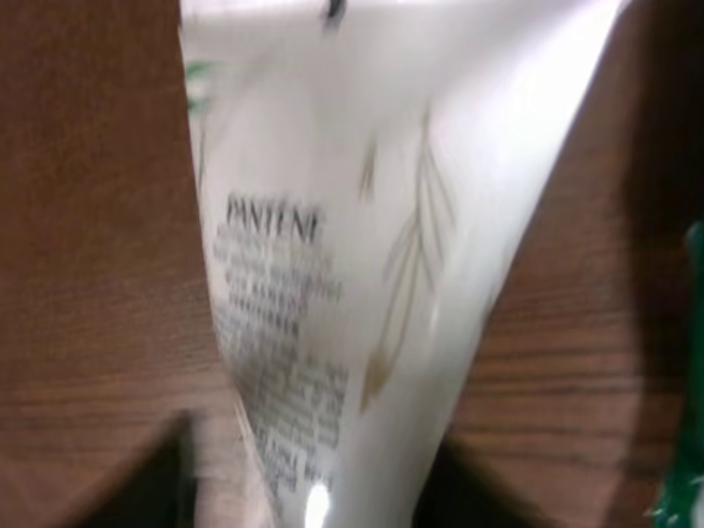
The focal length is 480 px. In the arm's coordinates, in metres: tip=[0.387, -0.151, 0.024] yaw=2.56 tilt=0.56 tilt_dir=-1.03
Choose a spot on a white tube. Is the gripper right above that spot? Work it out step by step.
White tube: at (380, 123)
Where the gripper would land: (357, 378)
Offset right in the picture ≈ 0.007 m
Offset up in the picture ≈ 0.060 m
Picture right, in the arm's axes = (cos(yaw), sin(yaw)) = (cos(2.56), sin(2.56)) = (-0.836, 0.549)
Picture up, in the arm's axes = (-sin(yaw), cos(yaw)) = (-0.549, -0.836)
Move = offset right × picture right + offset up × picture up = 0.007 × (-0.836, 0.549) + 0.060 × (-0.549, -0.836) = (-0.039, -0.046) m
New position = tip + move = (0.387, -0.151) + (-0.039, -0.046) = (0.348, -0.197) m
Length of the move = √((-0.039)² + (-0.046)²) = 0.060 m
Lined up (within 0.02 m)? 0.060 ≥ 0.02, so no
